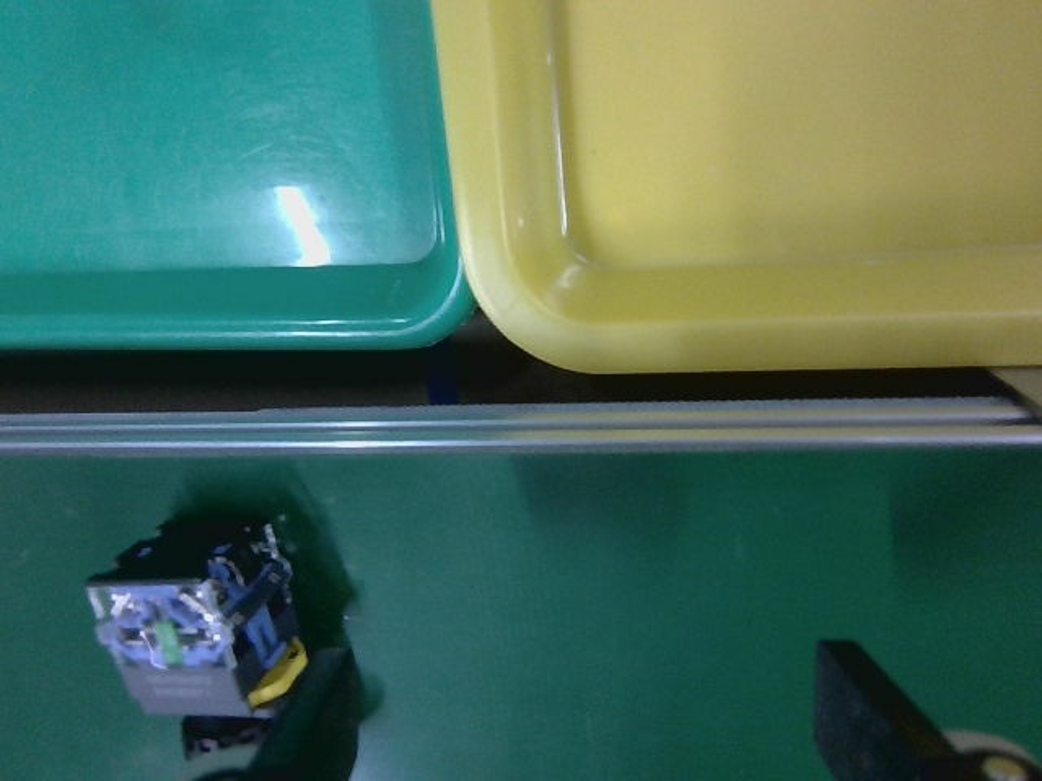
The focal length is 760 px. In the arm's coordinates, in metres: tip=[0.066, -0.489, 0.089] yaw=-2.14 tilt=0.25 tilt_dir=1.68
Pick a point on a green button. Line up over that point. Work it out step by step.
Green button: pixel (170, 641)
Spot straight below the gripper: (592, 605)
Offset right in the image ≈ -0.112 m
Offset up in the image ≈ -0.017 m
Image right, in the arm's axes = (cos(yaw), sin(yaw)) = (cos(-2.14), sin(-2.14)) = (-0.539, -0.842)
Image up, in the arm's axes = (-sin(yaw), cos(yaw)) = (0.842, -0.539)
Move = offset right · image right + offset up · image up = -0.112 · (-0.539, -0.842) + (-0.017) · (0.842, -0.539) = (0.046, 0.103) m
Goal = tip + move = (0.066, -0.489) + (0.046, 0.103) = (0.112, -0.386) m
Distance to move = √(0.046² + 0.103²) = 0.113 m
Lined up to begin with (within 0.02 m)? 0.113 ≥ 0.02, so no
